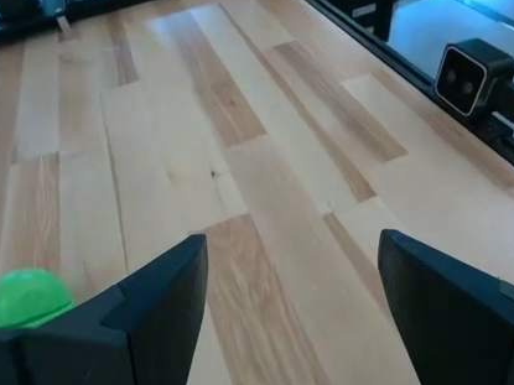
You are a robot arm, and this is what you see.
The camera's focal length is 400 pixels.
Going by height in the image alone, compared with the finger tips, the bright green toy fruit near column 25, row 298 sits lower.
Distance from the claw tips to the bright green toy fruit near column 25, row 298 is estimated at 173 millimeters.
